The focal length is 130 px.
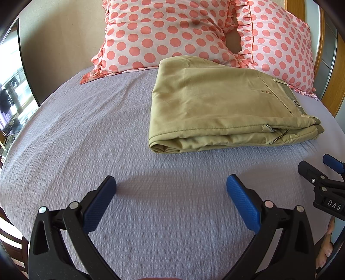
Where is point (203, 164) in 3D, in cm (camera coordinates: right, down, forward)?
(3.0, 2.3, 12.3)

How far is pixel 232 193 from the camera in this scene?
0.09 meters

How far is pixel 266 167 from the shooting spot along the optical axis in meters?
0.12

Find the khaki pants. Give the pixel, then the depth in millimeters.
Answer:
[218,103], 151 millimeters

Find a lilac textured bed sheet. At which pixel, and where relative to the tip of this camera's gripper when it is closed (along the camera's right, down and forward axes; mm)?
(90,138), offset (-103, -38, 14)

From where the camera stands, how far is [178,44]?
27.5 centimetres

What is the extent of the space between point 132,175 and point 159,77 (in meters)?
0.16

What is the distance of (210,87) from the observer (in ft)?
0.63

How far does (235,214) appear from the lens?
89mm

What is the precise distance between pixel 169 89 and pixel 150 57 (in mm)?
172

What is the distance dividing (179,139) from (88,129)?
0.12 meters

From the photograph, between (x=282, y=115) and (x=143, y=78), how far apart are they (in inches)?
10.80

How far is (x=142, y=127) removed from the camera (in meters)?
0.16

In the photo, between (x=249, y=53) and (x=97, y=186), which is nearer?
(x=97, y=186)

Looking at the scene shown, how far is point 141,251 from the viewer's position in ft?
0.23

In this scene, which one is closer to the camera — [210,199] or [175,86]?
[210,199]

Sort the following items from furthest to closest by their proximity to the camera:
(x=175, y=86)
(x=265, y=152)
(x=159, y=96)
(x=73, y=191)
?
(x=175, y=86), (x=159, y=96), (x=265, y=152), (x=73, y=191)

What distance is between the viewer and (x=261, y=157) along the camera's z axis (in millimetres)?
126

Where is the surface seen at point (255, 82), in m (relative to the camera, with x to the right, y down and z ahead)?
(0.175, -0.122, 0.219)
